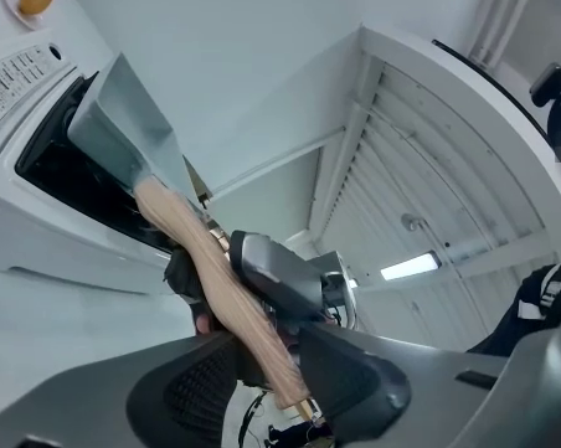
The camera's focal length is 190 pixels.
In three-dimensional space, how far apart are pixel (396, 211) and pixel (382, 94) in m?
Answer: 1.40 metres
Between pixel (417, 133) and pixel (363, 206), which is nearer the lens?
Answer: pixel (417, 133)
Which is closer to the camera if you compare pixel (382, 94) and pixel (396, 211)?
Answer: pixel (382, 94)
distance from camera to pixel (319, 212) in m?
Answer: 4.08 metres
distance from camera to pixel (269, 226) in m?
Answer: 3.82 metres
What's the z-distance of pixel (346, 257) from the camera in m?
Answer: 4.53 metres
